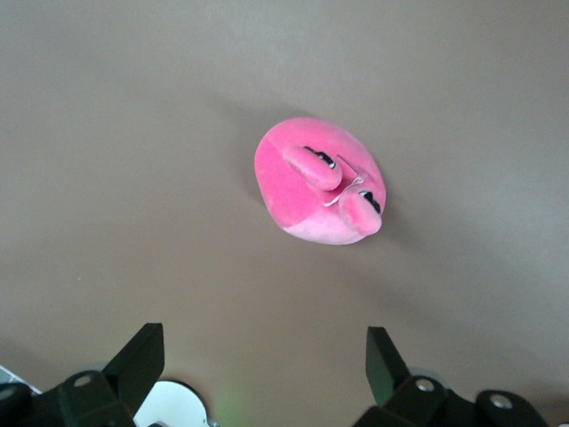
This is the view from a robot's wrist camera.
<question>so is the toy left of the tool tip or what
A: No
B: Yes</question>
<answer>A</answer>
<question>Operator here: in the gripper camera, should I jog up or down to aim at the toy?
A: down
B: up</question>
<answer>B</answer>
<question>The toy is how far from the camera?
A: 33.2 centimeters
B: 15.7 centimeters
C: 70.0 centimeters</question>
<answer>A</answer>
